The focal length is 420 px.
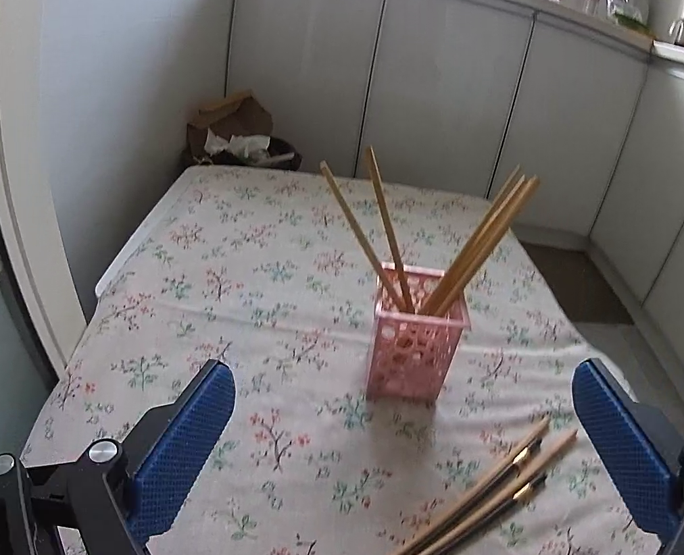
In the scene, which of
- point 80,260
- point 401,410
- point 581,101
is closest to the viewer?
point 401,410

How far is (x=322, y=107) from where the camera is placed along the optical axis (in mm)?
1044

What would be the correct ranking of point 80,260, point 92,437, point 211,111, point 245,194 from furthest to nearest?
1. point 211,111
2. point 245,194
3. point 80,260
4. point 92,437

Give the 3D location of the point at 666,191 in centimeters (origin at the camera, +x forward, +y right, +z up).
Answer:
(82.4, 83.1, 21.5)

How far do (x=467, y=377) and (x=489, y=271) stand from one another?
0.210 m

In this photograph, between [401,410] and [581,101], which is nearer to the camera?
[401,410]

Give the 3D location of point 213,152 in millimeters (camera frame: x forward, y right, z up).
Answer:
(835, -280, 258)

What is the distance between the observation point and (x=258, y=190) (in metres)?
0.676

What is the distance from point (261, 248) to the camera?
1.782 feet

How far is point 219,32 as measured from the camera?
874 mm

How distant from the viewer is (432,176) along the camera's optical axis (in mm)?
1138

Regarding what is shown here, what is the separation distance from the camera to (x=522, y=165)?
1094 millimetres

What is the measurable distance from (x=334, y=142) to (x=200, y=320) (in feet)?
2.620

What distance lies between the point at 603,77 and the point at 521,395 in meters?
1.025

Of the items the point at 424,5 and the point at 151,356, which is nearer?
the point at 151,356

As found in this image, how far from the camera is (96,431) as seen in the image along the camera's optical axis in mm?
293

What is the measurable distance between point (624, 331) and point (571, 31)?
0.848m

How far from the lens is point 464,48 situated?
0.921 m

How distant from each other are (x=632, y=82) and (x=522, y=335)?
98.9 centimetres

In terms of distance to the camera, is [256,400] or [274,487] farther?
[256,400]

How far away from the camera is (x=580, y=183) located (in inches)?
43.67

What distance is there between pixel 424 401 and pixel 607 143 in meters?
1.094

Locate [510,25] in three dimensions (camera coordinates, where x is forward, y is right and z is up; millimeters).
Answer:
(867, 415, 652)
